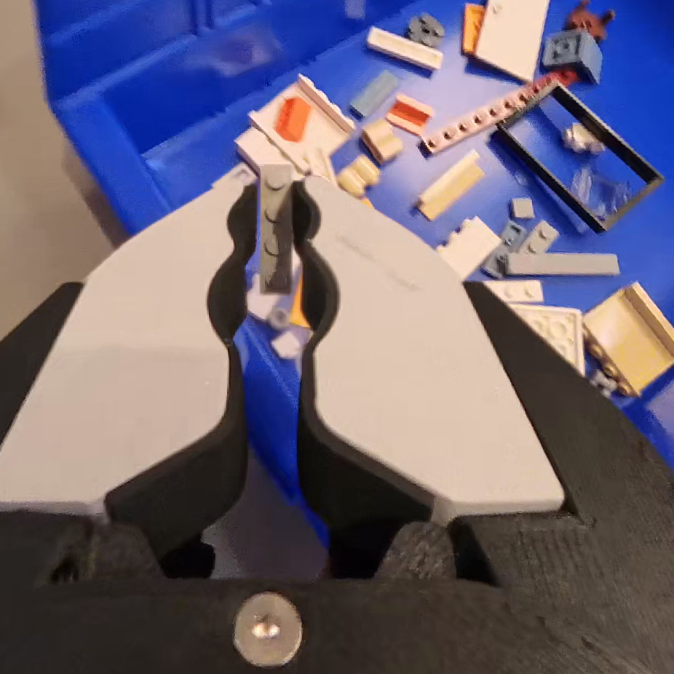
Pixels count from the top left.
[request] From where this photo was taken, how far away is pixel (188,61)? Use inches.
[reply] ~7.2 inches.
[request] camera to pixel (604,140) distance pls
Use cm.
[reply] ~24.1 centimeters.
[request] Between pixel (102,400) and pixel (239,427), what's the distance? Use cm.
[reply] ~1.8 centimeters.
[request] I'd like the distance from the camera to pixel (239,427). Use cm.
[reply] ~7.6 centimeters.
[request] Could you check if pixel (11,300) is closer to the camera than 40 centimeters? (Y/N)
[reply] Y.
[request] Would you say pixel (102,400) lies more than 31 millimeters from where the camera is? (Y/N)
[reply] Y.
